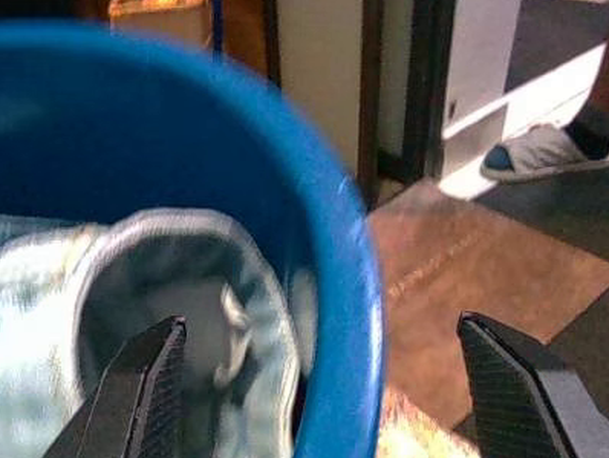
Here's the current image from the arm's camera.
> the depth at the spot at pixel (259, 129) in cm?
Around 19.1 cm.
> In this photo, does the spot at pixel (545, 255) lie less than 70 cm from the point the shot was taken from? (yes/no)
No.
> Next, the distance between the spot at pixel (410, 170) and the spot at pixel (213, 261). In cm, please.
Around 103.3 cm.
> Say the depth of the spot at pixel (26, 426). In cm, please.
Around 13.8 cm.
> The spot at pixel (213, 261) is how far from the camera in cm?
Around 17.9 cm.
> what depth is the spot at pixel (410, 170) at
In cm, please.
Around 118.1 cm.
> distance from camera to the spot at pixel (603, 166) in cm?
Around 122.2 cm.
